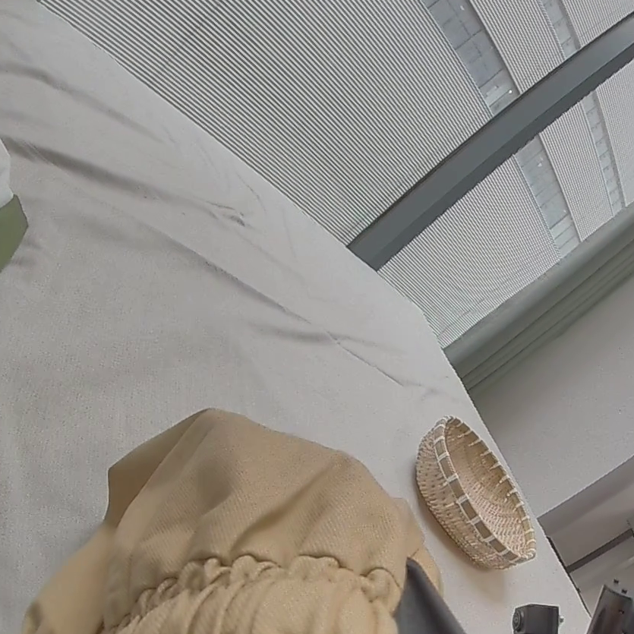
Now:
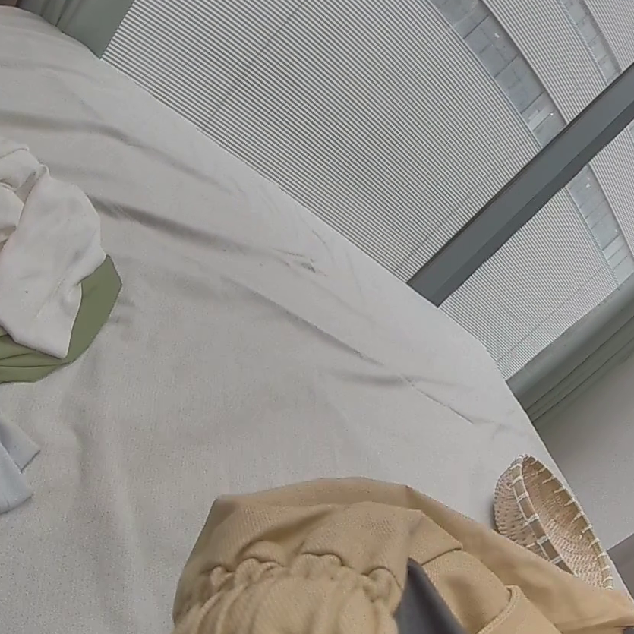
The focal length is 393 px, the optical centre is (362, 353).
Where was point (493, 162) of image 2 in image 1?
[440, 129]
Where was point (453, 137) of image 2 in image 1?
[402, 100]
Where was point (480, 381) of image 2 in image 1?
[413, 345]
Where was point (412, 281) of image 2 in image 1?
[352, 244]
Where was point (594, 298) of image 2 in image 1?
[534, 271]
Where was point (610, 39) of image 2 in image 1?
[575, 21]
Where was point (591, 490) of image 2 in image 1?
[520, 456]
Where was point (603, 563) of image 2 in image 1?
[527, 527]
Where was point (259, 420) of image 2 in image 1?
[164, 367]
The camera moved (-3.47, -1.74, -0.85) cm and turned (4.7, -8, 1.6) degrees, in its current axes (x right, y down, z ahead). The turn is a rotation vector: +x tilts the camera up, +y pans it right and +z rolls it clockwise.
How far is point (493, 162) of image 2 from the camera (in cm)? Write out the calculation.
In image 1: (440, 129)
Lens distortion: too large to triangulate
Depth: about 132.0 cm
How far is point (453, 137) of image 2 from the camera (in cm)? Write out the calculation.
In image 1: (402, 100)
Lens distortion: too large to triangulate
Depth: about 122.9 cm
